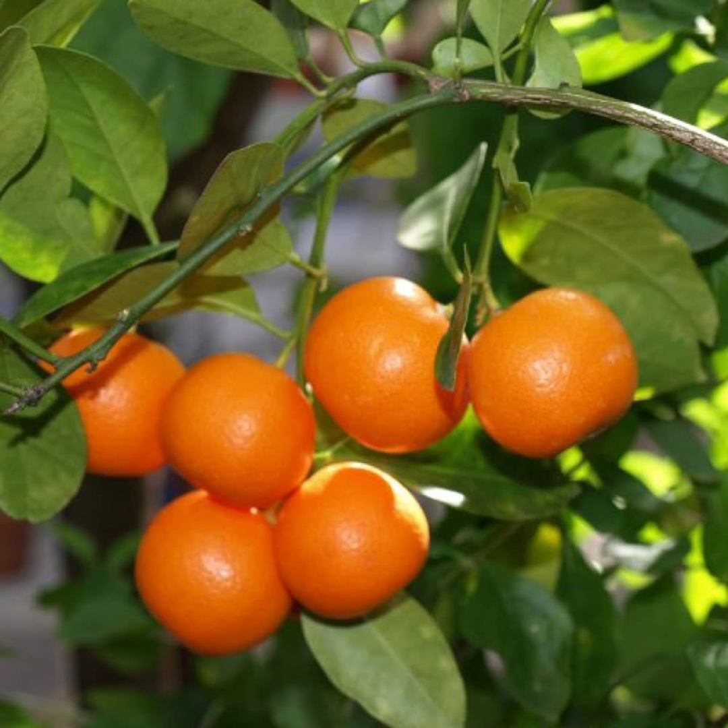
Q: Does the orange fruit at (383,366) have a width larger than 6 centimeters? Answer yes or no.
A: No.
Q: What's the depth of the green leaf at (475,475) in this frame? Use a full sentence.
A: The scene depth at the green leaf at (475,475) is 55.0 centimeters.
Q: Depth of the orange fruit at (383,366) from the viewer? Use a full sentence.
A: The camera is separated from the orange fruit at (383,366) by 50.2 centimeters.
